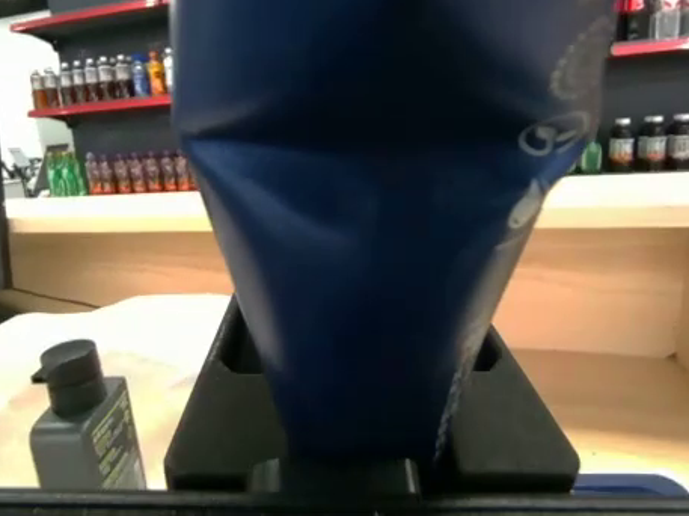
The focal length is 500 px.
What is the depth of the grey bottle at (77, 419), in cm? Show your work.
True size ≈ 5.8 cm
Opposite edges: (32, 427), (131, 410)
Size in the image = √((131 - 32)² + (427 - 410)²) = 100 px
Depth = focal length × true size / size in the image = 500 × 5.8 / 100 = 29.0 cm
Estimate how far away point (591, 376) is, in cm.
44.1
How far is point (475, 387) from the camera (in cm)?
7.9
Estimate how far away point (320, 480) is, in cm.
6.3
